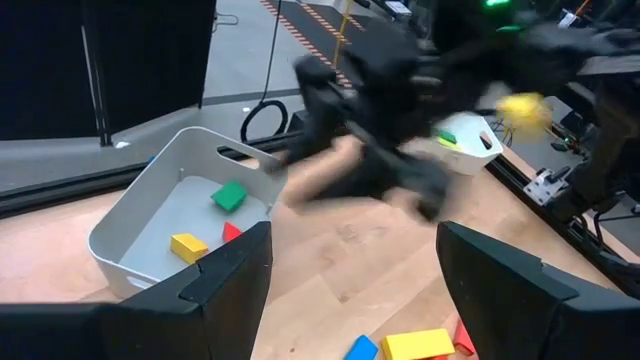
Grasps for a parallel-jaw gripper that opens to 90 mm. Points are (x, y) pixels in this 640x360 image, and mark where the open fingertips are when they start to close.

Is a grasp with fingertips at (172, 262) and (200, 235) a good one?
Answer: Yes

